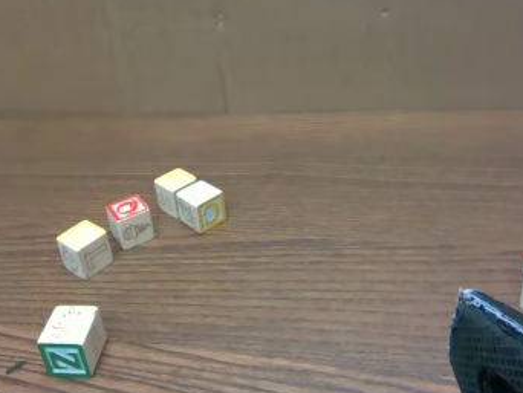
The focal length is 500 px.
Width across the green-marked block located at (71, 338), please. (in cm) Leave out the unit. Answer: 4.2
